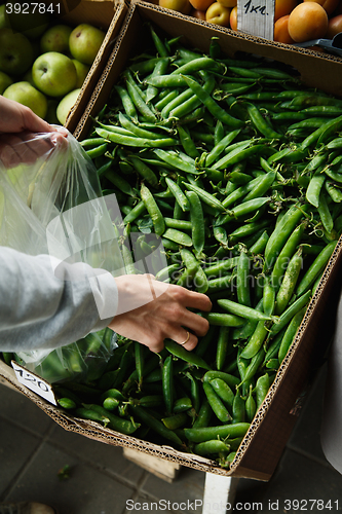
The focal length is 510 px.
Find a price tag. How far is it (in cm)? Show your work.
Pixel: (34, 382)
Edge pixels: (11, 364), (57, 403)
Apparent size = √((57 − 11)² + (403 − 364)²) = 60 px
Real size ≈ 6.7 cm
Depth = focal length × real size / apparent size = 510 × 6.7 / 60 = 57.0 cm
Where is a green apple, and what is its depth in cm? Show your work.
Pixel: (54, 74)
Edge pixels: (38, 58), (70, 90)
Apparent size = √((70 − 38)² + (90 − 58)²) = 45 px
Real size ≈ 6.9 cm
Depth = focal length × real size / apparent size = 510 × 6.9 / 45 = 78.2 cm
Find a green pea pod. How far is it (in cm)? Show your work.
Pixel: (282, 233)
Edge pixels: (265, 267), (298, 205)
Apparent size = √((298 − 265)² + (267 − 205)²) = 70 px
Real size ≈ 8.5 cm
Depth = focal length × real size / apparent size = 510 × 8.5 / 70 = 61.9 cm
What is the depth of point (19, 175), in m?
0.596
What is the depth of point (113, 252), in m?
0.620
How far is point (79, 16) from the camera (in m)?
0.812
